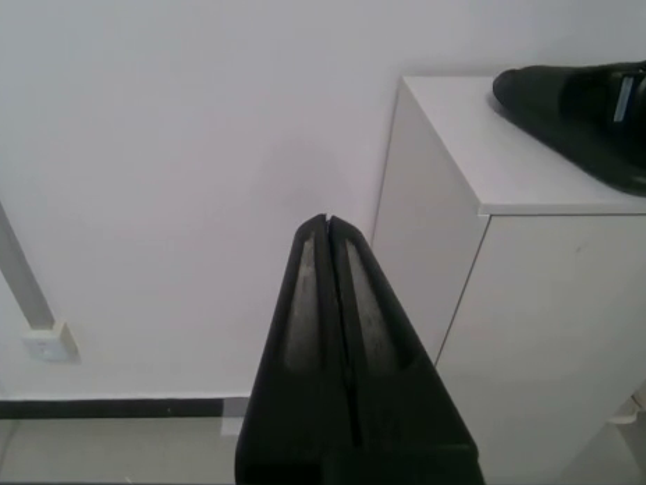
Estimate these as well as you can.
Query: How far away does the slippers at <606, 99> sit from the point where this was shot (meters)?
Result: That's 0.471 meters.
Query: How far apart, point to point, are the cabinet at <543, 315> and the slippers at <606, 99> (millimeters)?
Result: Best guess: 223 millimeters.
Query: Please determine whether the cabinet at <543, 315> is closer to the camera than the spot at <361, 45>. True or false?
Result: True.
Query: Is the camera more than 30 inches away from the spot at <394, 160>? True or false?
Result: False.
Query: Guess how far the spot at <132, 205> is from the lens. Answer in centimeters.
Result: I'd say 71.5 centimeters.
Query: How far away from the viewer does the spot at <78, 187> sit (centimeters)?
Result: Close to 68.6 centimeters.
